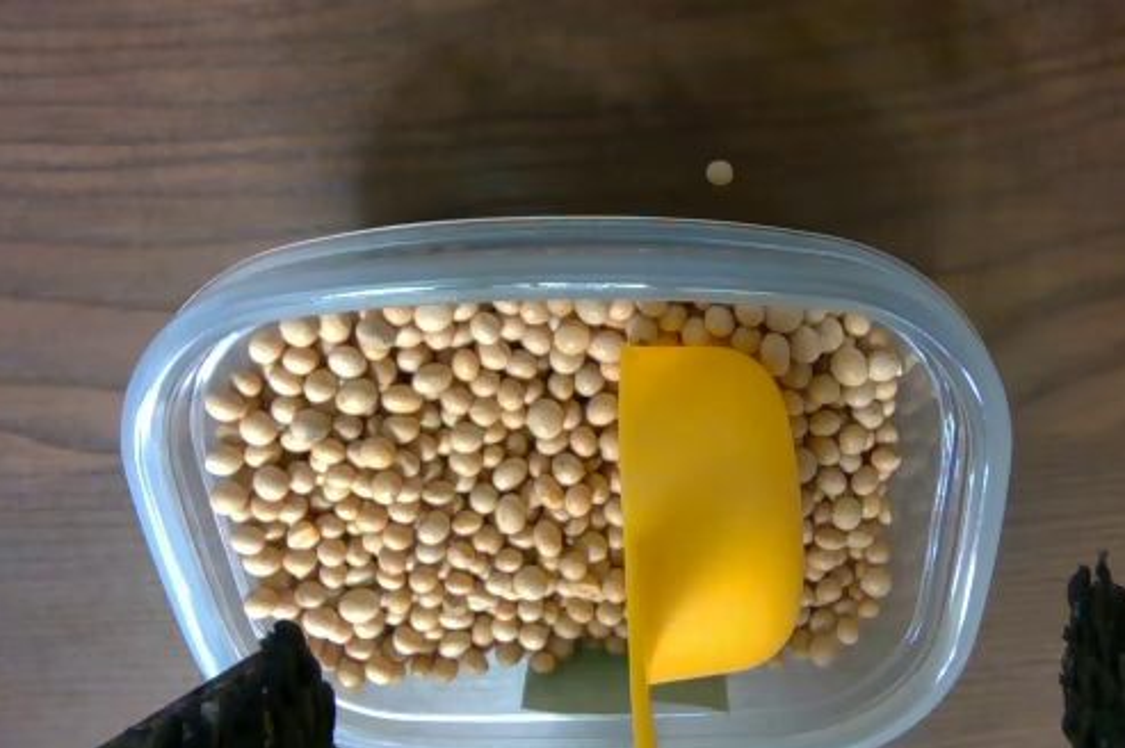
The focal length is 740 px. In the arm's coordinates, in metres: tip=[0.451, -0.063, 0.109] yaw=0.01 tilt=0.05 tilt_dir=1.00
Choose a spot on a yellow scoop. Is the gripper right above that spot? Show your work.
Yellow scoop: pixel (710, 502)
Going straight down, the gripper lands at: (663, 522)
Error right in the picture: about 0.009 m
Error up in the picture: about 0.003 m
Picture right, in the arm's axes = (cos(yaw), sin(yaw)) = (cos(0.01), sin(0.01)) = (1.000, 0.010)
Picture up, in the arm's axes = (-sin(yaw), cos(yaw)) = (-0.010, 1.000)
Move = error right * picture right + error up * picture up = 0.009 * (1.000, 0.010) + 0.003 * (-0.010, 1.000) = (0.009, 0.003) m
New position = tip + move = (0.451, -0.063) + (0.009, 0.003) = (0.460, -0.060) m
Length of the move = sqrt(0.009^2 + 0.003^2) = 0.009 m
Lined up (within 0.02 m)? 0.009 < 0.02, so yes
